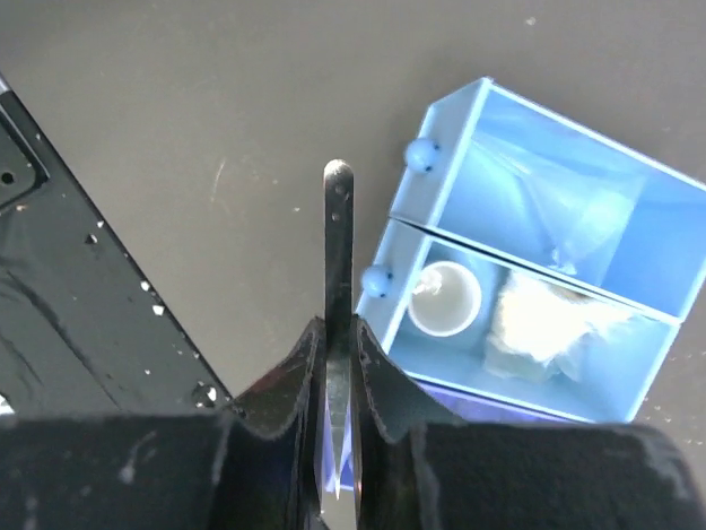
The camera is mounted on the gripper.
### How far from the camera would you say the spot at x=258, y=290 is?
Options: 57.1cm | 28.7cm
28.7cm

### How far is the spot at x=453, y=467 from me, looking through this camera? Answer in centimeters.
3.2cm.

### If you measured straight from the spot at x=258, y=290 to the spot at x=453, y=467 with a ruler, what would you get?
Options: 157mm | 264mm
264mm

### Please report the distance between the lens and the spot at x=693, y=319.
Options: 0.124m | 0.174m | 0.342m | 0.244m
0.342m

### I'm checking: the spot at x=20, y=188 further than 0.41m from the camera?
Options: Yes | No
No

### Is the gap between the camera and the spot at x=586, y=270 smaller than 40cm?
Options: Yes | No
Yes

